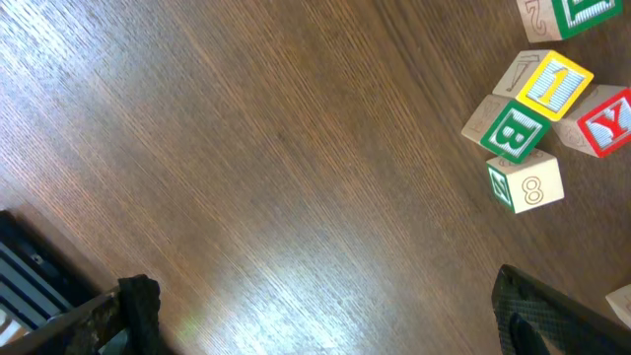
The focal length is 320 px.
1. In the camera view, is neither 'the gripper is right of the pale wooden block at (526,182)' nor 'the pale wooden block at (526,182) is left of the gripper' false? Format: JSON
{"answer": "no"}
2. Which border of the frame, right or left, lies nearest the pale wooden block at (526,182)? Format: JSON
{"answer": "right"}
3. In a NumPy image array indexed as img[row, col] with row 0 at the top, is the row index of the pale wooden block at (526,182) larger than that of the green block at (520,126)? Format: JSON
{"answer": "yes"}
